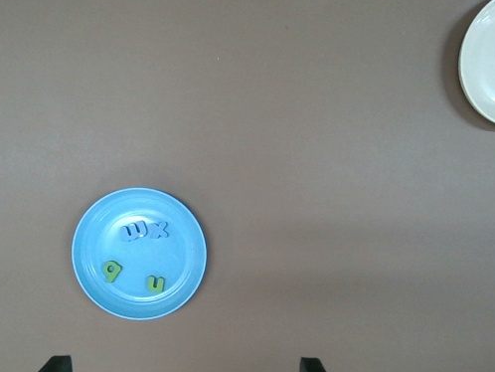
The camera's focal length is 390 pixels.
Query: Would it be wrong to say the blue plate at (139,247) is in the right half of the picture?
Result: yes
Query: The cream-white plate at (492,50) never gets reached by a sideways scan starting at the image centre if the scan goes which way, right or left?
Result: left
